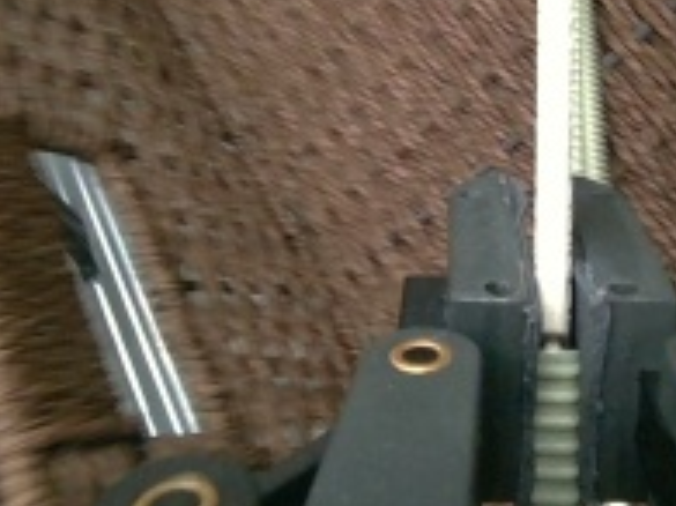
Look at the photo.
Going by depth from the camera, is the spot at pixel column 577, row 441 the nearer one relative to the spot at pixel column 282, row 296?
Yes.

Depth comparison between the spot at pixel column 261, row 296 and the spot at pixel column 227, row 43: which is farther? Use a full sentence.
Of the spot at pixel column 261, row 296 and the spot at pixel column 227, row 43, the more distant from the viewpoint is the spot at pixel column 227, row 43.

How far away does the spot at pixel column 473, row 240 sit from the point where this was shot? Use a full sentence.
The distance between the lens and the spot at pixel column 473, row 240 is 9.2 cm.

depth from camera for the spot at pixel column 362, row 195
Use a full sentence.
From where the picture was taken, the spot at pixel column 362, row 195 is about 24.4 cm away.

